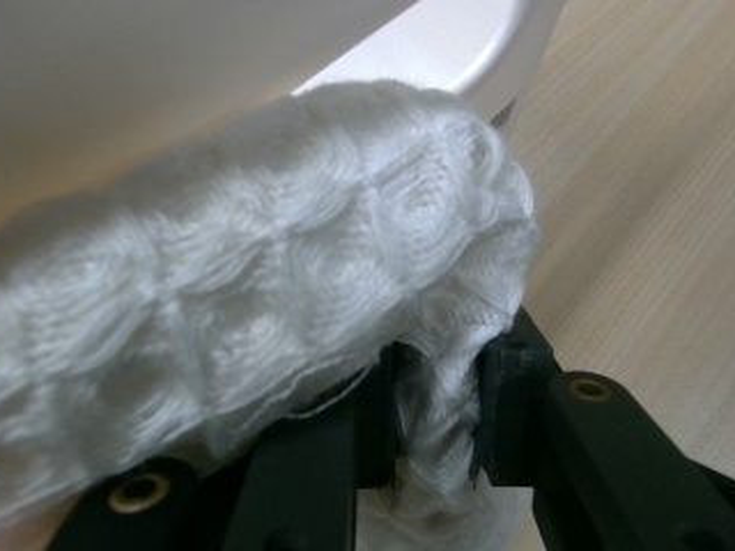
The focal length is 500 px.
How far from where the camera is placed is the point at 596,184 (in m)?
0.184

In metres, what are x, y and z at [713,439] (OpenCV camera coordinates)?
(0.106, 0.050, 0.148)

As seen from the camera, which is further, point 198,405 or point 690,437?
point 690,437

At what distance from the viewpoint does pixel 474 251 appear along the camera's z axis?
7.7 cm

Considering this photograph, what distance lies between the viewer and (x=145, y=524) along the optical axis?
0.052m

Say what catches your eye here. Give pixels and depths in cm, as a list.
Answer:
- close knitted cloth (182, 311): 6.0 cm

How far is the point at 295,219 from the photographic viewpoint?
0.063 meters

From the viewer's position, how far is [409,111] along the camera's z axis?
69mm

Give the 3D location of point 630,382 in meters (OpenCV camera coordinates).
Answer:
(0.084, 0.034, 0.156)

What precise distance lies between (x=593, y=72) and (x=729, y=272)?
0.096 metres

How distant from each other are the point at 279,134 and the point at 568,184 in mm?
148

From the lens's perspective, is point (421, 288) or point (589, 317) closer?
point (421, 288)

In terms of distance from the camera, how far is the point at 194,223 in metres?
0.059

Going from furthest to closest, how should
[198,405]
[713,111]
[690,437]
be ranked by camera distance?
[713,111], [690,437], [198,405]

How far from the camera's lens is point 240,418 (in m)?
0.064

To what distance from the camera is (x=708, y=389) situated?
0.154m

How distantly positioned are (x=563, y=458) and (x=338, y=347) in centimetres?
3.3

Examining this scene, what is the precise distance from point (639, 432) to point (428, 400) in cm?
3.1
